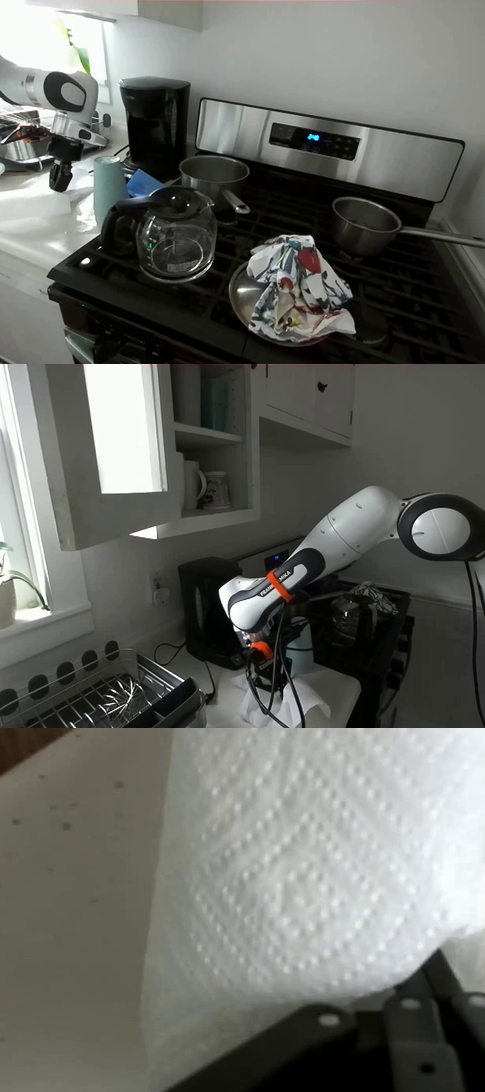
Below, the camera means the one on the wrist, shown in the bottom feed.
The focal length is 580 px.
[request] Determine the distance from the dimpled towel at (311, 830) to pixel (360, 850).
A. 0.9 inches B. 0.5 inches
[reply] B
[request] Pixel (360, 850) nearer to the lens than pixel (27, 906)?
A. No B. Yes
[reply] B
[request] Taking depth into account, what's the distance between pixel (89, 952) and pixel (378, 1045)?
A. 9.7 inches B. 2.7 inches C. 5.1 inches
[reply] C
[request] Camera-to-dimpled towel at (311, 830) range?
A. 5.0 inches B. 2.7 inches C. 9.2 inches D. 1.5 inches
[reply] A
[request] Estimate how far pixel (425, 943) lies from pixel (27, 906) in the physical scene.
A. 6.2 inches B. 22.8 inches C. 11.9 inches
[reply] A
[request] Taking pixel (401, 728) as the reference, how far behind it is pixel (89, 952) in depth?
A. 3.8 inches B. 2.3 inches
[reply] A
